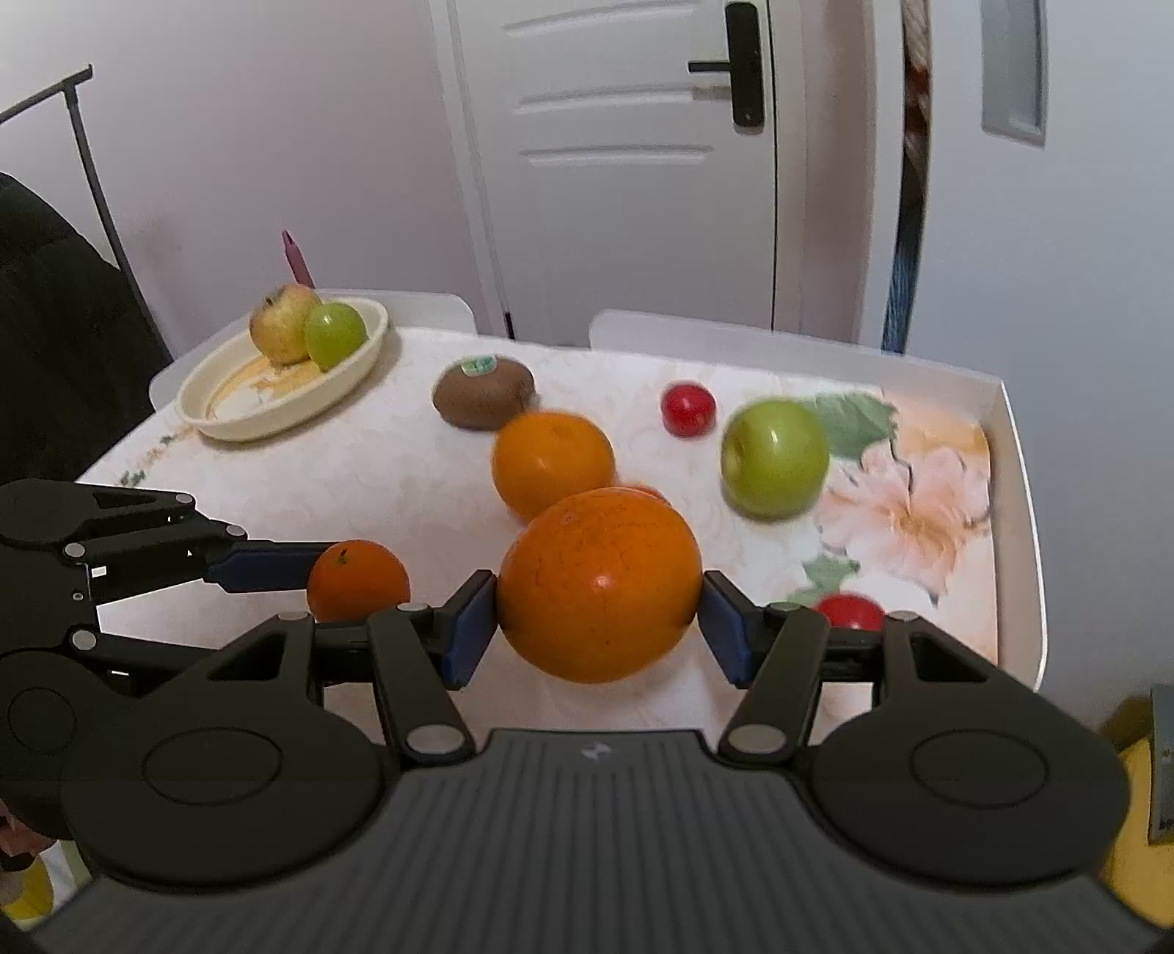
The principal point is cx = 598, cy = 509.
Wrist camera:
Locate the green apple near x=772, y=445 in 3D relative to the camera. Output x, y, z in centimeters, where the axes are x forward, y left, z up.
(21.6, -7.2, 0.6)
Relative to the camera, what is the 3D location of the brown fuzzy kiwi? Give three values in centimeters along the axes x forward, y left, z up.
(29.3, 6.2, 3.7)
